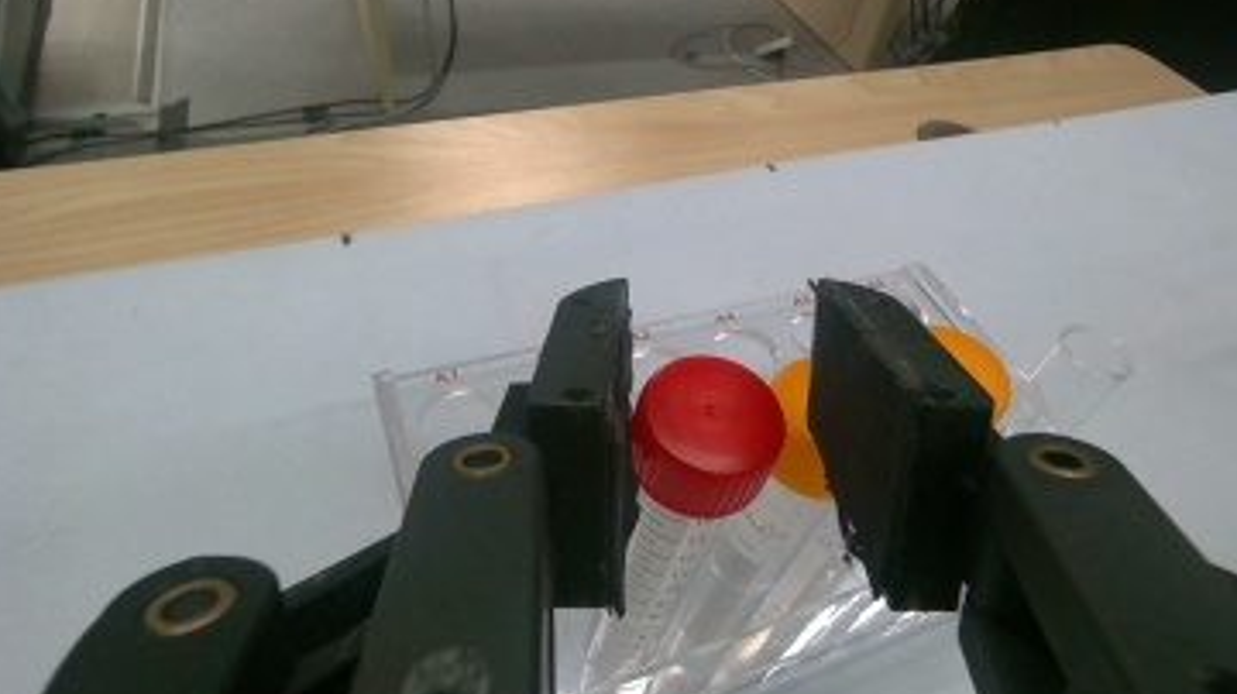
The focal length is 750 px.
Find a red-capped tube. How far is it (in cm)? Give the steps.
Pixel: (709, 427)
Opposite edges: (709, 355), (709, 517)
Apparent size = 517 − 355 = 162 px
True size ≈ 2.0 cm
Depth = focal length × true size ÷ apparent size = 750 × 2.0 ÷ 162 = 9.3 cm
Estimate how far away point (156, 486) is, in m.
0.220
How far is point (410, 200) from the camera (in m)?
0.349
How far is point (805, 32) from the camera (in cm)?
204.0
